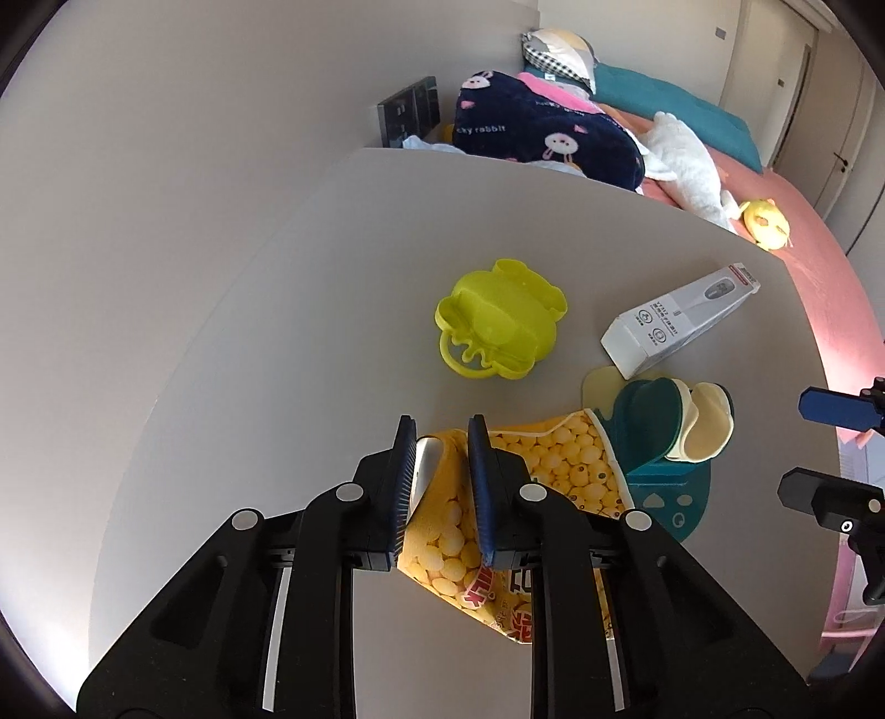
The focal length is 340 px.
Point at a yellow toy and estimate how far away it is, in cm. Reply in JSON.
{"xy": [505, 313], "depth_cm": 14.8}
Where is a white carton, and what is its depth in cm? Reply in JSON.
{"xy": [662, 326], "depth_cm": 14.7}
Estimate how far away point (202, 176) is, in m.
0.15
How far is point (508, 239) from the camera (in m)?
0.22
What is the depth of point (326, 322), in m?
0.19
